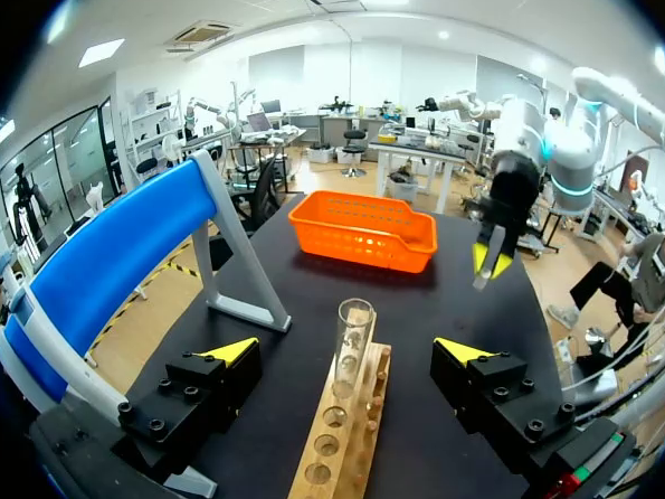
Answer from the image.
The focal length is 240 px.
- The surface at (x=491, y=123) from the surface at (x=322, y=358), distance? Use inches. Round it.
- 207 inches
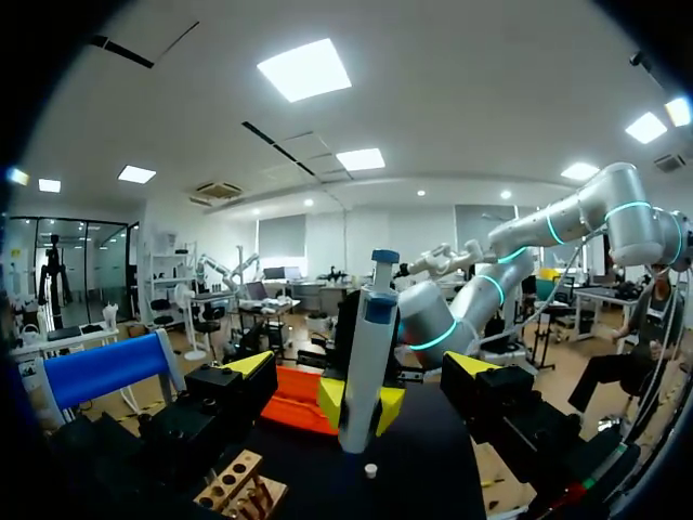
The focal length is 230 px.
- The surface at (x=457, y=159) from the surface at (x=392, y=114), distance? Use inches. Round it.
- 58 inches
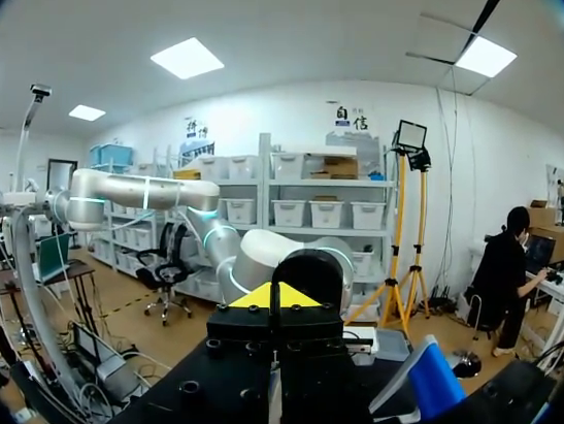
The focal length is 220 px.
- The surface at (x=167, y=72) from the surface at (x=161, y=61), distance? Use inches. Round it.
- 13 inches
